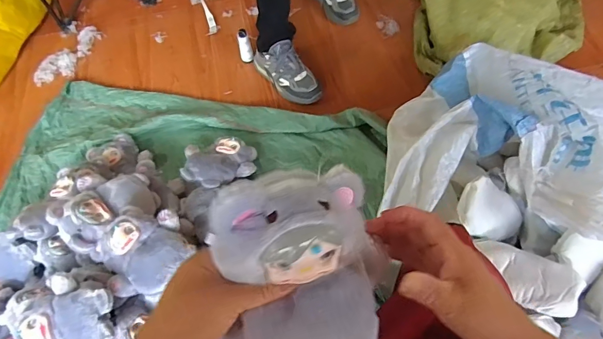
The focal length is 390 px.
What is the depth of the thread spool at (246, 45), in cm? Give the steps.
Edges: (242, 28), (248, 63)
Physical size ~ 10.9 cm
Size in the image = sqrt((248 - 242)**2 + (63 - 28)**2) = 36 px
Depth = focal length * physical size / size in the image = 390 * 10.9 / 36 = 118.1 cm
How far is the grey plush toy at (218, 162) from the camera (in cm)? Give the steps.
Edges: (179, 171), (257, 153)
Physical size ~ 20.4 cm
Size in the image = sqrt((257 - 179)**2 + (171 - 153)**2) = 80 px
Depth = focal length * physical size / size in the image = 390 * 20.4 / 80 = 99.4 cm
